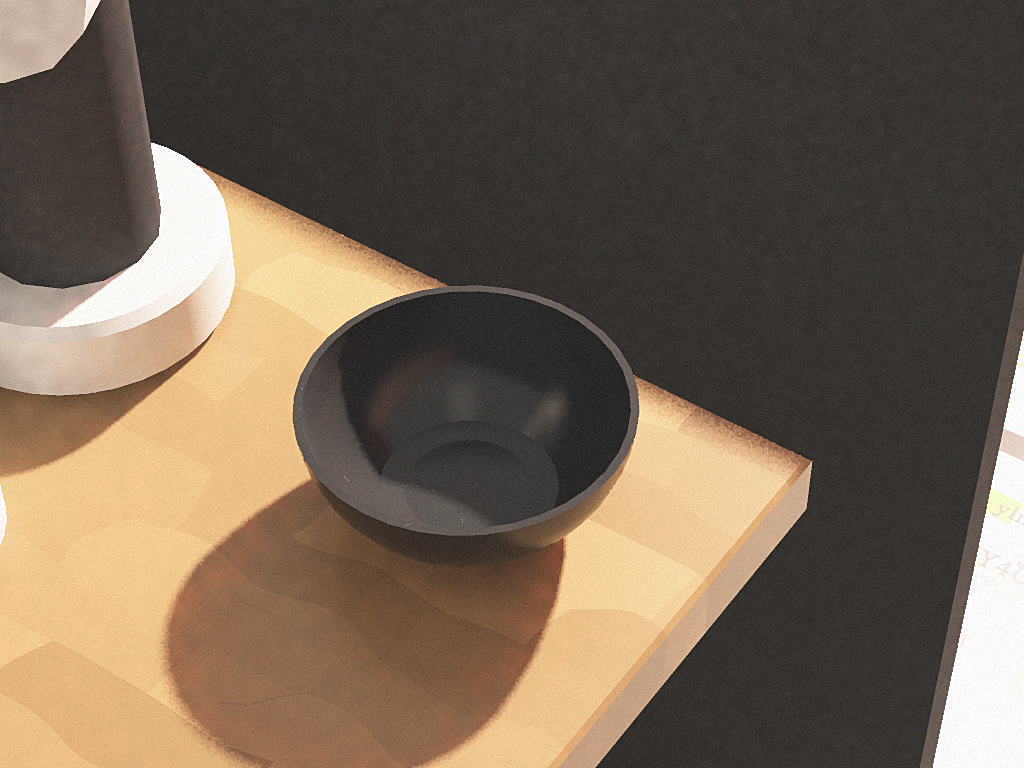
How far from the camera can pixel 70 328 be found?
0.827 m

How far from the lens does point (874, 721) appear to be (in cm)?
116.6

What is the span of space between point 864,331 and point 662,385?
0.136 m

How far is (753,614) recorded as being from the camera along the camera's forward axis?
117.2 centimetres

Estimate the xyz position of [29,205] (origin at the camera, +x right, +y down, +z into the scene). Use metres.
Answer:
(-0.171, -0.063, 0.814)

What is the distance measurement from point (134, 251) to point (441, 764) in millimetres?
235

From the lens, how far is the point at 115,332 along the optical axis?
830 millimetres

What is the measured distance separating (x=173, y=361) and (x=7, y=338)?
6.3cm

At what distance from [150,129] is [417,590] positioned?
1.701 ft

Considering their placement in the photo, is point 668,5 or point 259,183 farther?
point 259,183

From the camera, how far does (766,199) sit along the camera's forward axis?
38.70 inches

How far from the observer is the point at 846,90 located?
3.012 feet

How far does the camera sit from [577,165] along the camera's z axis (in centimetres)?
104.3

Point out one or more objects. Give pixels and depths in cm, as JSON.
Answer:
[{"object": "bowl", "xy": [466, 423], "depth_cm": 83.3}]

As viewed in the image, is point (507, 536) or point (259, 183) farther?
point (259, 183)

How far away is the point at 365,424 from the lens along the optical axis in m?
0.819

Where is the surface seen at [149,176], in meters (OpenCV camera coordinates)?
(-0.133, -0.076, 0.840)

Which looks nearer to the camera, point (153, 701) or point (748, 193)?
point (153, 701)
